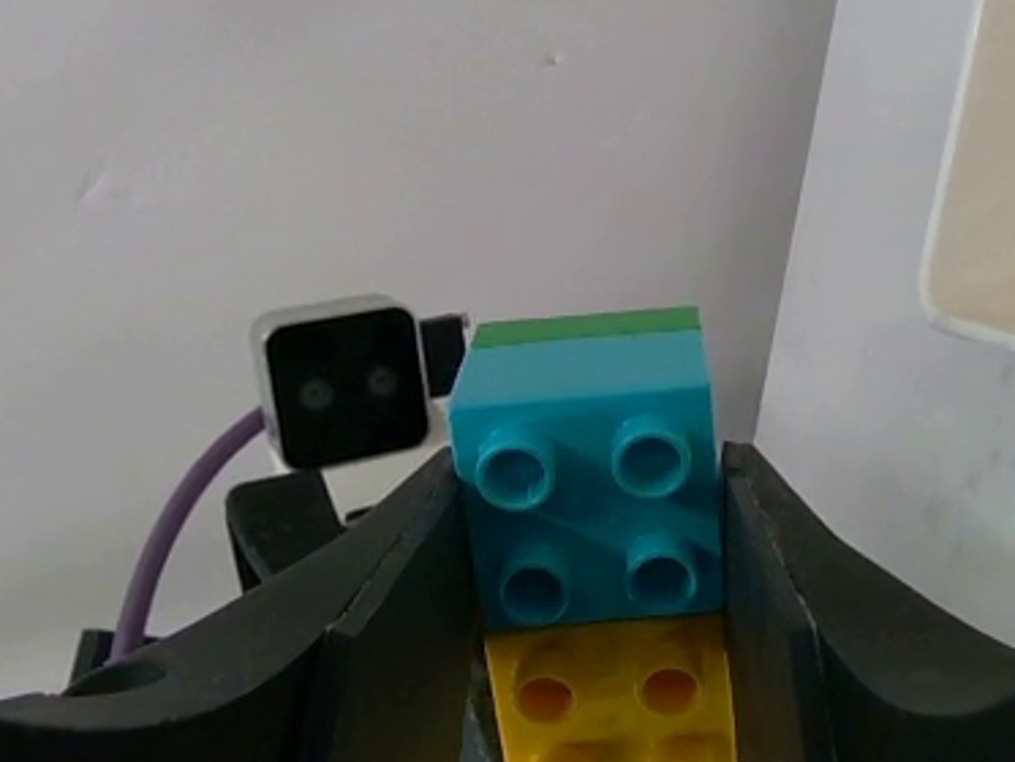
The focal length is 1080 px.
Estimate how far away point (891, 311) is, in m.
0.536
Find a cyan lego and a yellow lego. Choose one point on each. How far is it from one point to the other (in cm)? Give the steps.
Cyan lego: at (586, 439), depth ≈ 12.6 cm
Yellow lego: at (616, 711), depth ≈ 13.7 cm
Difference in the image plane ≈ 3.6 cm
Depth difference = 13.7 - 12.6 = 1.1 cm
Total distance = sqrt(difference in the image plane^2 + depth difference^2) = sqrt(3.6^2 + 1.1^2) = 3.8 cm
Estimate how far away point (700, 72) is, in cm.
73.7
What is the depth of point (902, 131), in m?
0.550
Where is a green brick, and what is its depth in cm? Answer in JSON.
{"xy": [632, 319], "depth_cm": 14.8}
